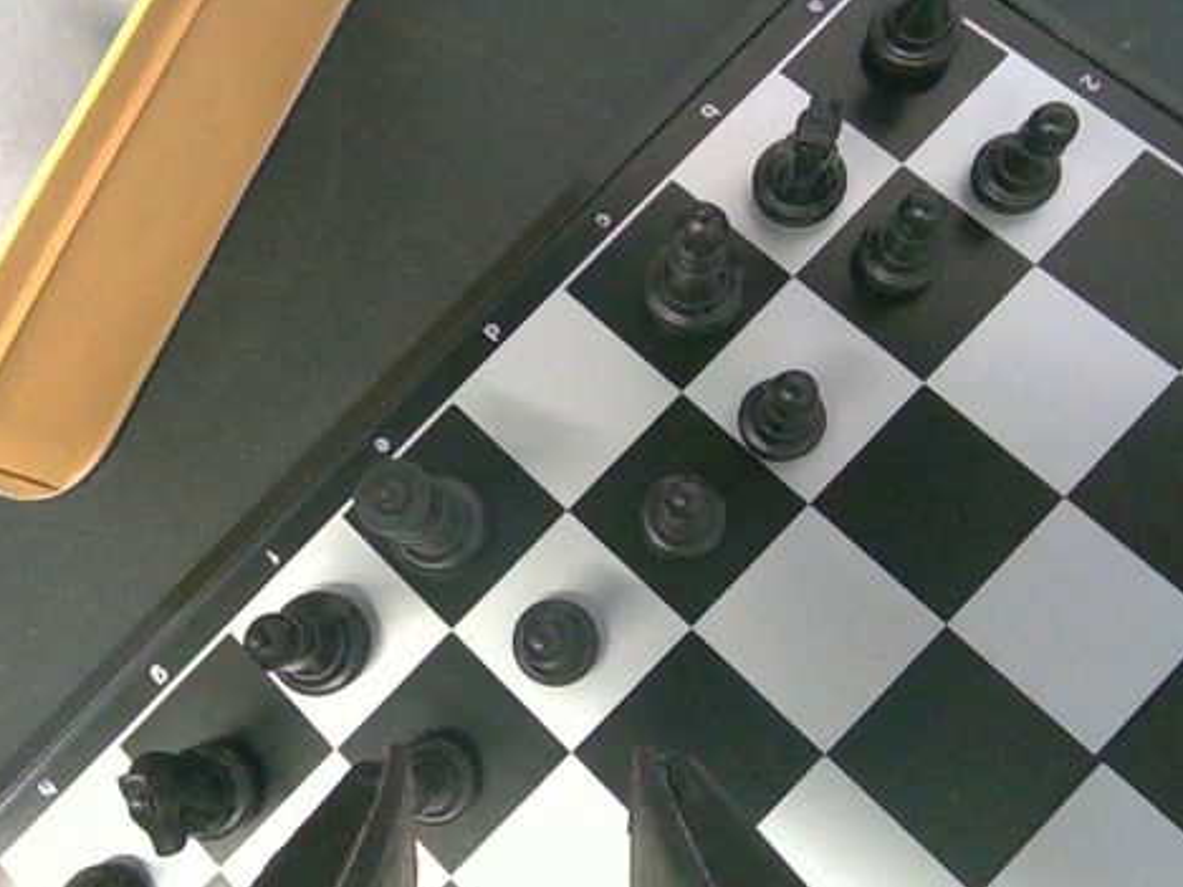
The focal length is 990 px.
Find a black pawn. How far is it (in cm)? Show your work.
Position in the image: (1017, 170)
Opposite edges: (976, 199), (1075, 133)
Apparent size = √((1075 − 976)² + (199 − 133)²) = 119 px
Real size ≈ 2.1 cm
Distance = focal length × real size / apparent size = 990 × 2.1 / 119 = 17.5 cm
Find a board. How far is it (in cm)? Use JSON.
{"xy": [984, 653], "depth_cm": 17.2}
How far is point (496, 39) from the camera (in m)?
0.229
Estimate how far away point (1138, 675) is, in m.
0.168
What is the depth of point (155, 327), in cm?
22.2
